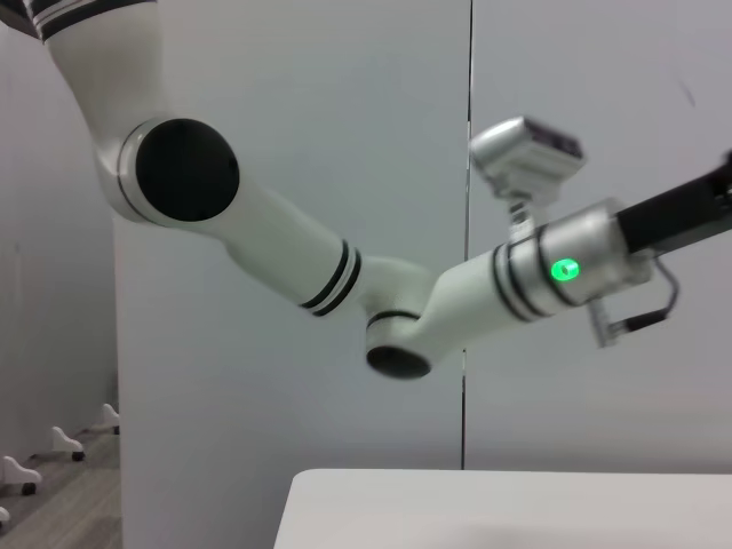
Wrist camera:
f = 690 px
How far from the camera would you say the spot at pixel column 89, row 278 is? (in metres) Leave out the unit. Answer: 3.55
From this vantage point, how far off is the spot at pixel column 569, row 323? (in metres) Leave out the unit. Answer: 0.81
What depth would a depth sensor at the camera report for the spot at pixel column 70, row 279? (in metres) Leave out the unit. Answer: 3.46
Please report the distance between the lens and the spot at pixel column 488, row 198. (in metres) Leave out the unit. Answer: 0.78
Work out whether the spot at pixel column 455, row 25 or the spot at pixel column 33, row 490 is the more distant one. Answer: spot at pixel column 33, row 490
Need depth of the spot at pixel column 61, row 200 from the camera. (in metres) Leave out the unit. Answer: 3.34
